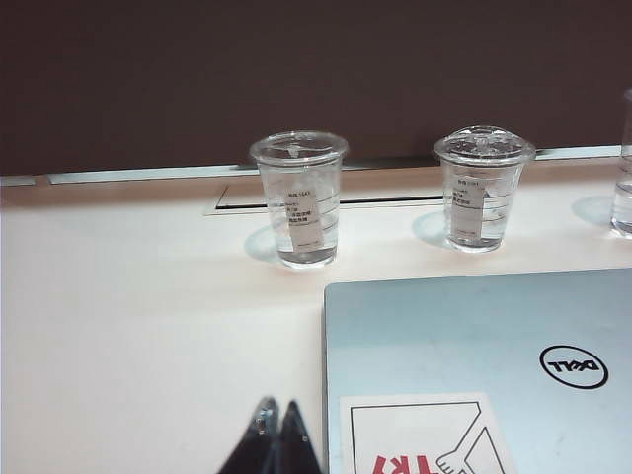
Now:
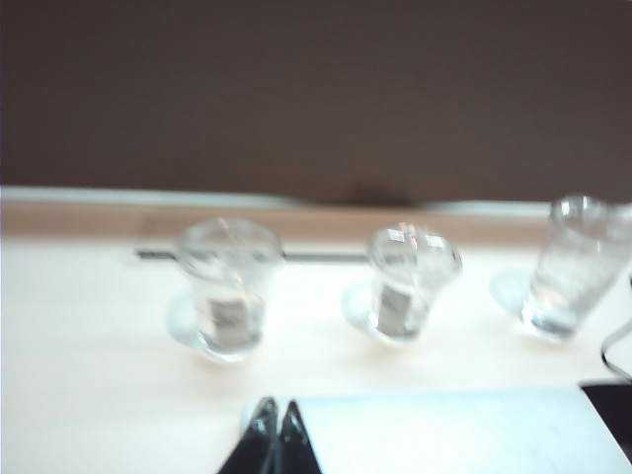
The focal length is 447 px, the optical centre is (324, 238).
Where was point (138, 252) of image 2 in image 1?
[217, 207]
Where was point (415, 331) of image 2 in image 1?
[494, 236]
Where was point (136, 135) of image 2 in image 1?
[212, 108]
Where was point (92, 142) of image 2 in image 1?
[175, 119]
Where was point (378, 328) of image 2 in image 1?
[454, 239]
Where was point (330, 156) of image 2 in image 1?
[391, 110]
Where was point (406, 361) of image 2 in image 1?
[487, 263]
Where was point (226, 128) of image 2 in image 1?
[291, 92]
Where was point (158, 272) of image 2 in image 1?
[235, 217]
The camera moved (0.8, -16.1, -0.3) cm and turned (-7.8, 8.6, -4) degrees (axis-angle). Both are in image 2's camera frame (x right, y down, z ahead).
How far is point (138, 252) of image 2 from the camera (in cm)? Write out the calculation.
In image 1: (217, 207)
Lens distortion: small
With the camera's turn undone = (217, 207) rotated by (7.8, -8.6, 4) degrees = (145, 131)
Shift in y = 131 - 252 = -121 px
Pixels from centre = 131 - 238 = -107 px
Depth = (focal length * move down - pixels from centre * move ahead) / shift = (447 * (-16.1) - (-107) * (-0.3)) / (-121) = (-7196.7 - 32.1) / (-121) = -7228.8 / (-121) = 59.7 cm
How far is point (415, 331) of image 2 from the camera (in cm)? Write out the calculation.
In image 1: (494, 236)
Lens distortion: small
With the camera's turn undone = (494, 236) rotated by (7.8, -8.6, 4) degrees = (424, 185)
Shift in y = 185 - 331 = -146 px
Pixels from centre = 185 - 238 = -53 px
Depth = (focal length * move down - pixels from centre * move ahead) / shift = (447 * (-16.1) - (-53) * (-0.3)) / (-146) = (-7196.7 - 15.9) / (-146) = -7212.6 / (-146) = 49.4 cm
